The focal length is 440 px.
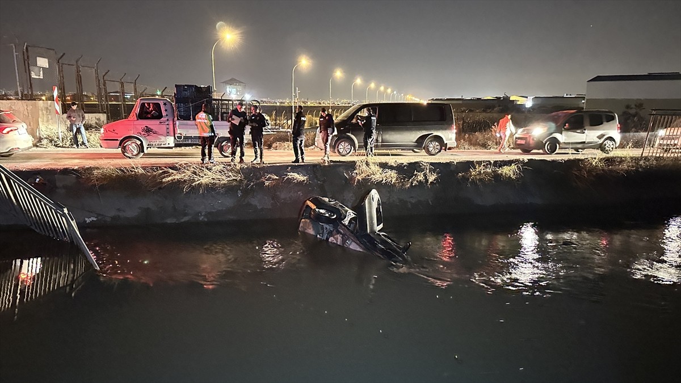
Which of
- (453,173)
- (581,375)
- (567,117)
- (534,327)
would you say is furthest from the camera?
(567,117)

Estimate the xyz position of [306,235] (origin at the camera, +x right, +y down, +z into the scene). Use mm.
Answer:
(-799, 1047, 10398)

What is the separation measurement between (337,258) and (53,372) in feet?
17.0

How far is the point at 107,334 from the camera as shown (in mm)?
6000

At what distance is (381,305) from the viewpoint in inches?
277

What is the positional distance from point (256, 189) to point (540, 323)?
7.61 m

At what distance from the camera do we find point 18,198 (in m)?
9.10

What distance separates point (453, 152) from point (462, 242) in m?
8.05

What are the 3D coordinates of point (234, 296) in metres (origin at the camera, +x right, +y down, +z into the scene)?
(-1.77, 1.75, 7.32)

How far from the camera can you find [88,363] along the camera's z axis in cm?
532

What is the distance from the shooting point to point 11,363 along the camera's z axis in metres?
5.29

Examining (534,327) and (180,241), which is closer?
(534,327)

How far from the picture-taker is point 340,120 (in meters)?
14.8

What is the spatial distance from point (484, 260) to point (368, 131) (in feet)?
19.5

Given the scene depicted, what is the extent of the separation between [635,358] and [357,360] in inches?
142

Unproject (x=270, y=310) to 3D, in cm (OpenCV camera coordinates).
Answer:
(-108, 185, 681)

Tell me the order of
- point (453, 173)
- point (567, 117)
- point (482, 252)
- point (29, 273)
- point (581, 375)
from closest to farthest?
point (581, 375) < point (29, 273) < point (482, 252) < point (453, 173) < point (567, 117)

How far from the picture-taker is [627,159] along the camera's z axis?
575 inches

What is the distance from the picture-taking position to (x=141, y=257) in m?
8.92

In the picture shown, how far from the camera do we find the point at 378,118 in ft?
49.1

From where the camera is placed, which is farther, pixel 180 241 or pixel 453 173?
pixel 453 173

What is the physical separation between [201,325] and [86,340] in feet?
4.78
